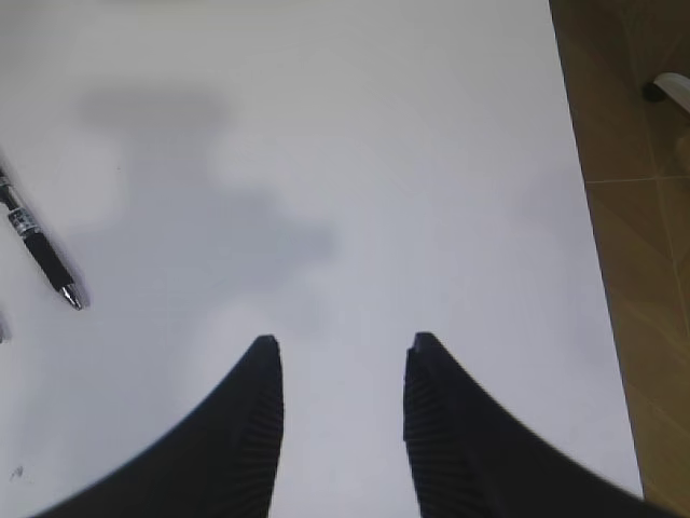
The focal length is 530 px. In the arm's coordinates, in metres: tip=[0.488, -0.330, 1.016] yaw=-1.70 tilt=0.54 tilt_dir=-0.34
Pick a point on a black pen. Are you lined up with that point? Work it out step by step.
Black pen: pixel (19, 216)
Going straight down, the gripper lands at: (292, 312)
Gap right in the image ≈ -0.166 m
Gap up in the image ≈ 0.061 m
Image right, in the arm's axes = (cos(yaw), sin(yaw)) = (cos(-1.70), sin(-1.70)) = (-0.129, -0.992)
Image up, in the arm's axes = (-sin(yaw), cos(yaw)) = (0.992, -0.129)
Move = gap right · image right + gap up · image up = -0.166 · (-0.129, -0.992) + 0.061 · (0.992, -0.129) = (0.082, 0.157) m
Target = tip + move = (0.488, -0.330) + (0.082, 0.157) = (0.570, -0.173) m
Distance to move = √(0.082² + 0.157²) = 0.177 m
Lined up (within 0.02 m)? 0.177 ≥ 0.02, so no
